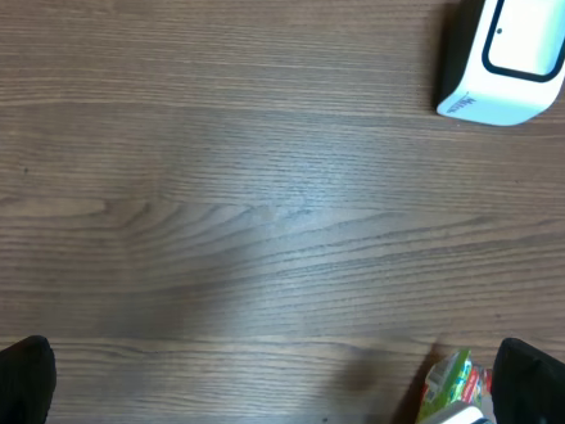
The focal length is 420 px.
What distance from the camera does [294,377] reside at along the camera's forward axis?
15.31 inches

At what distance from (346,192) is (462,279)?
0.479ft

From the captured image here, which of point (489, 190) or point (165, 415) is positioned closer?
point (165, 415)

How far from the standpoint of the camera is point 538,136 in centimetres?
43.3

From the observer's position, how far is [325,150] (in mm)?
400

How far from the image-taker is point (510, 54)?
35.3 centimetres

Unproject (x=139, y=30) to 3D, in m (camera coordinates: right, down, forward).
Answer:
(-0.132, -0.167, 0.378)

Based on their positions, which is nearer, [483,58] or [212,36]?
[483,58]

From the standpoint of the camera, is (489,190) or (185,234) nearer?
(185,234)

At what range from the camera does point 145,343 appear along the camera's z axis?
0.370m

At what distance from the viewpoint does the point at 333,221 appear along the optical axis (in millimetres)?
399

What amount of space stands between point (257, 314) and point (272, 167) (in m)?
0.137

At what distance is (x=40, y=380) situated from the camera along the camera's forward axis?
8.3cm

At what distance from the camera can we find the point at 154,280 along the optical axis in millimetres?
373

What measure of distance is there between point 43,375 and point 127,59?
0.351 meters

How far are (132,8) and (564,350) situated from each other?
53.9 cm

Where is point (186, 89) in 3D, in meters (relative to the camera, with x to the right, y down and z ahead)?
(-0.089, -0.113, 0.383)

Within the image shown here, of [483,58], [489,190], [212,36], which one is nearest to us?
[483,58]

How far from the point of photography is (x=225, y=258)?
0.383 m

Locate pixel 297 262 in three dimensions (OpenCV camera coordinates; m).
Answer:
(0.013, 0.048, 0.393)

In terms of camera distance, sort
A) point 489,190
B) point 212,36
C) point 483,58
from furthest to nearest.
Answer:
point 489,190 → point 212,36 → point 483,58

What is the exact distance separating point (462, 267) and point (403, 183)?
10.3 cm

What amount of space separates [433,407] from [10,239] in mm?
399
